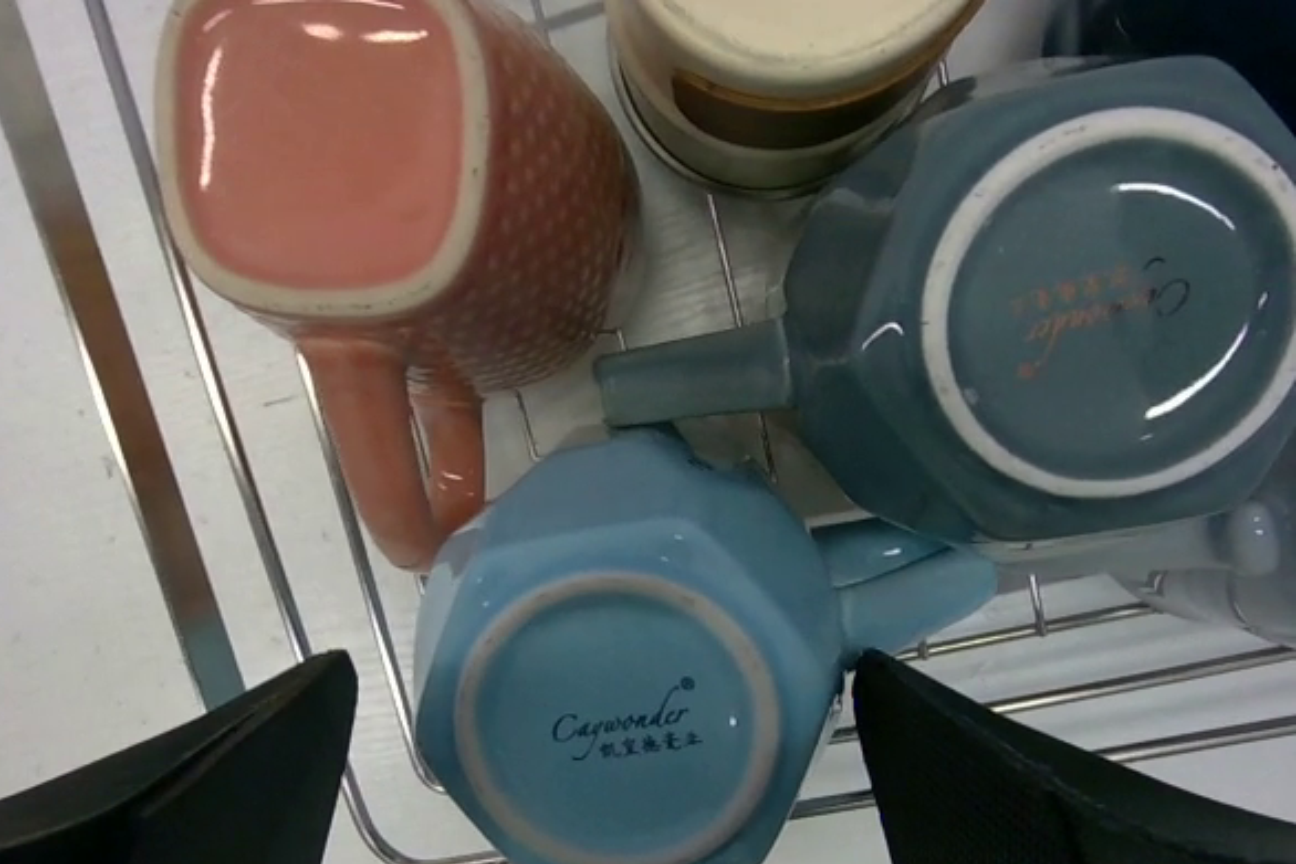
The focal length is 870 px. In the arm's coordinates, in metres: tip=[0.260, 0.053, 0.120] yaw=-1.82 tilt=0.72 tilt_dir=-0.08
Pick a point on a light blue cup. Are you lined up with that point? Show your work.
Light blue cup: at (622, 699)
Where the gripper would land, going straight down: (597, 648)
Error right in the image ≈ 0.007 m
Error up in the image ≈ 0.000 m
Image right, in the arm's axes = (cos(yaw), sin(yaw)) = (cos(-1.82), sin(-1.82)) = (-0.247, -0.969)
Image up, in the arm's axes = (-sin(yaw), cos(yaw)) = (0.969, -0.247)
Move = error right * image right + error up * image up = 0.007 * (-0.247, -0.969) + 0.000 * (0.969, -0.247) = (-0.002, -0.007) m
New position = tip + move = (0.260, 0.053) + (-0.002, -0.007) = (0.258, 0.046) m
Length of the move = sqrt((-0.002)^2 + (-0.007)^2) = 0.007 m
Lined up (within 0.02 m)? 0.007 < 0.02, so yes
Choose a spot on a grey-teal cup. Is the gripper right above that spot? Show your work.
Grey-teal cup: at (1073, 308)
Where the gripper would land, going straight down: (597, 648)
Error right in the image ≈ 0.065 m
Error up in the image ≈ 0.054 m
Image right, in the arm's axes = (cos(yaw), sin(yaw)) = (cos(-1.82), sin(-1.82)) = (-0.247, -0.969)
Image up, in the arm's axes = (-sin(yaw), cos(yaw)) = (0.969, -0.247)
Move = error right * image right + error up * image up = 0.065 * (-0.247, -0.969) + 0.054 * (0.969, -0.247) = (0.036, -0.076) m
New position = tip + move = (0.260, 0.053) + (0.036, -0.076) = (0.296, -0.023) m
Length of the move = sqrt(0.036^2 + (-0.076)^2) = 0.084 m
Lined up (within 0.02 m)? 0.084 >= 0.02, so no
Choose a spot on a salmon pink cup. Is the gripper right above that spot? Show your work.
Salmon pink cup: at (390, 169)
Where the gripper would land, going straight down: (597, 648)
Error right in the image ≈ -0.026 m
Error up in the image ≈ 0.074 m
Image right, in the arm's axes = (cos(yaw), sin(yaw)) = (cos(-1.82), sin(-1.82)) = (-0.247, -0.969)
Image up, in the arm's axes = (-sin(yaw), cos(yaw)) = (0.969, -0.247)
Move = error right * image right + error up * image up = -0.026 * (-0.247, -0.969) + 0.074 * (0.969, -0.247) = (0.078, 0.007) m
New position = tip + move = (0.260, 0.053) + (0.078, 0.007) = (0.338, 0.060) m
Length of the move = sqrt(0.078^2 + 0.007^2) = 0.078 m
Lined up (within 0.02 m)? 0.078 >= 0.02, so no
